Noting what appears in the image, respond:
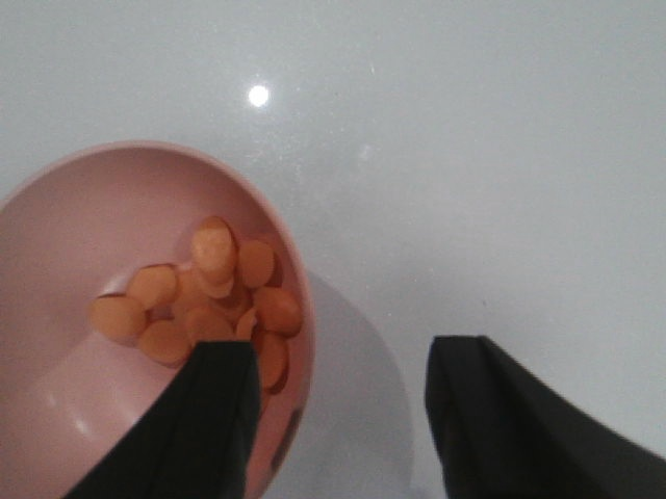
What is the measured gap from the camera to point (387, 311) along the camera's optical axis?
8.44 inches

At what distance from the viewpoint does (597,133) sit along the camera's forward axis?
0.213 metres

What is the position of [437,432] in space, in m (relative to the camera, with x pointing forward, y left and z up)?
(0.107, -0.022, -0.040)

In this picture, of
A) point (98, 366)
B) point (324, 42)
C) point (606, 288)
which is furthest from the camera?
point (324, 42)

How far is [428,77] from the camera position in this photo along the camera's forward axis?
233 millimetres

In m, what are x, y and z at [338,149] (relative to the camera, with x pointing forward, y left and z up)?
(0.233, -0.004, 0.040)

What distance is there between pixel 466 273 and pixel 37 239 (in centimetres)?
17.0

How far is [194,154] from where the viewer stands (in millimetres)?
181

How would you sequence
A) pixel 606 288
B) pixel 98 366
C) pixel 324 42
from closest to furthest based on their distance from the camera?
pixel 606 288 → pixel 98 366 → pixel 324 42

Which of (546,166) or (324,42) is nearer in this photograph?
(546,166)

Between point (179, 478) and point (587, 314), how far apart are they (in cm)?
17.6

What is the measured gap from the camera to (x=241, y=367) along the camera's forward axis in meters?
0.098

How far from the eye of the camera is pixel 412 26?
9.45 inches

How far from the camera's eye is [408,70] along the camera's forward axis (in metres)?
0.236

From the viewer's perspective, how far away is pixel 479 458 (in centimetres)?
8.6

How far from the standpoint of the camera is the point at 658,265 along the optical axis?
7.82 inches

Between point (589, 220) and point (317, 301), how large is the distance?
4.54 inches

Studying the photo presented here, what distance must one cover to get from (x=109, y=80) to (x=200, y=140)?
6.2 centimetres

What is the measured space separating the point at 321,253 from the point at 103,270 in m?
0.094

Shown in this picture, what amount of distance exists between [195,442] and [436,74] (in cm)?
19.9

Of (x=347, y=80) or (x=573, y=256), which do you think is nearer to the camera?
(x=573, y=256)

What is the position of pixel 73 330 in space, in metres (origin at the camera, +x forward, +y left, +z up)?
(0.220, 0.109, -0.039)
